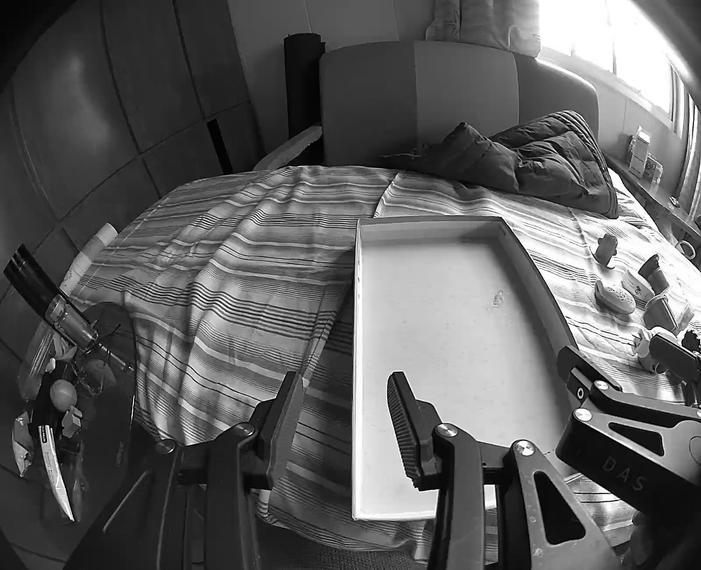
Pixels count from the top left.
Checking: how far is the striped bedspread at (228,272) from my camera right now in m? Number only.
0.33
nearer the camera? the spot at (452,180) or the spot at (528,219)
spot at (528,219)
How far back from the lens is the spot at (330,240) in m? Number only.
0.34
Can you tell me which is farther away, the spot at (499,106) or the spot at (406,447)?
spot at (499,106)
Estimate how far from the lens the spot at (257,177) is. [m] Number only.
0.55
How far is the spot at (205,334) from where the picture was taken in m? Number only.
0.26
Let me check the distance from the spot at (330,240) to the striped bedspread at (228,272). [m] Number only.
0.14
